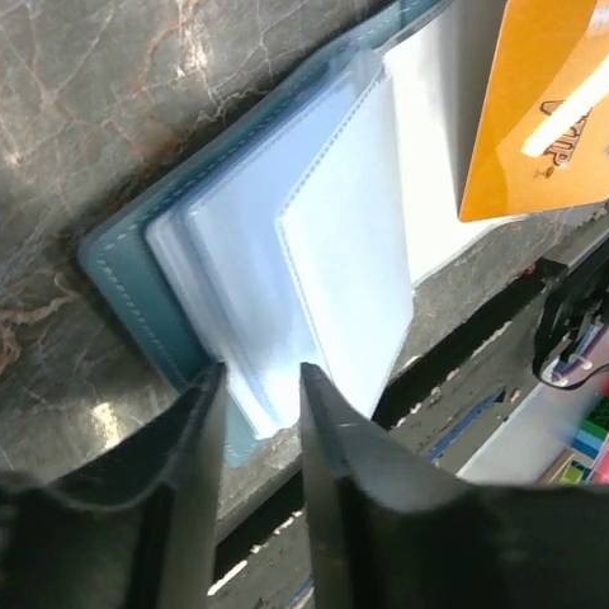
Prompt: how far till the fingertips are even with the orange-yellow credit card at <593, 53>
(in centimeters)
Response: 6.1 centimeters

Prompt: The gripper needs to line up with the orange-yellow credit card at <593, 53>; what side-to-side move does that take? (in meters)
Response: right: 0.088 meters

